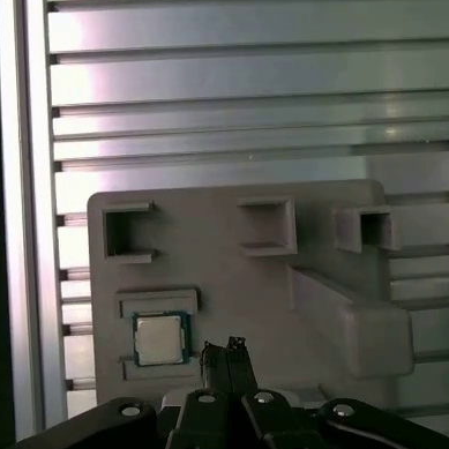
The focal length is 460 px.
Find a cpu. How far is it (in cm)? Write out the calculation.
Location: (159, 339)
Edges: (133, 340), (190, 337)
Size in pixels = √((190 − 133)² + (340 − 337)²) = 57 px
True size ≈ 4.0 cm
Distance = focal length × true size ÷ size in pixels = 460 × 4.0 ÷ 57 = 32.3 cm
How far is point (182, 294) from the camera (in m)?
0.318
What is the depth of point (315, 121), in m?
0.345
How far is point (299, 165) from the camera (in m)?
0.343
